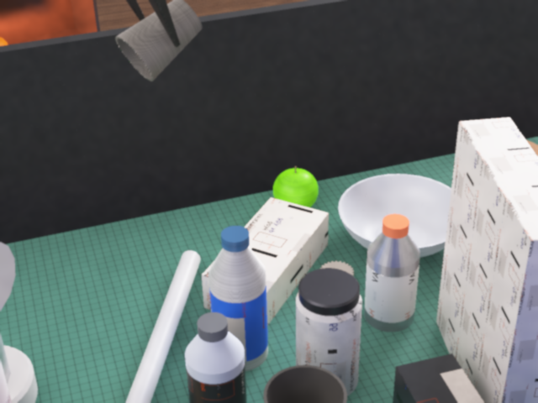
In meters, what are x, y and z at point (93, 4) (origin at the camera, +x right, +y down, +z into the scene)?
(-0.431, -0.484, 2.210)

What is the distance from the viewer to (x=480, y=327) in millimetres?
913

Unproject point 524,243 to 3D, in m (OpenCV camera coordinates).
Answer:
(0.219, 0.036, 0.772)

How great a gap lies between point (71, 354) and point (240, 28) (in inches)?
20.88

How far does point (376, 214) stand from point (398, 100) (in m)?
0.279

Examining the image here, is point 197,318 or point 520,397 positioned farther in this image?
point 197,318

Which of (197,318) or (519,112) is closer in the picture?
(197,318)

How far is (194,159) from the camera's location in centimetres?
139.1

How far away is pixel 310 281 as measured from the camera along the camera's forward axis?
932 millimetres

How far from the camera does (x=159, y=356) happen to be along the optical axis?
1.011 meters

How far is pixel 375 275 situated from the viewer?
1032 mm

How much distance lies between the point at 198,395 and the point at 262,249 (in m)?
0.257

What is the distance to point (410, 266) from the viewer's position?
1018 mm

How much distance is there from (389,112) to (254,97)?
0.785ft

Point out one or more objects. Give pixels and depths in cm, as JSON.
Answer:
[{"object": "cup", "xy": [158, 39], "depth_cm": 110.6}, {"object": "bowl", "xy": [398, 199], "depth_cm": 126.3}]

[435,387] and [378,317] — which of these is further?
[378,317]

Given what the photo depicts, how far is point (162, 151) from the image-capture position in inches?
53.73

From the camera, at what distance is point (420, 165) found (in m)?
1.371
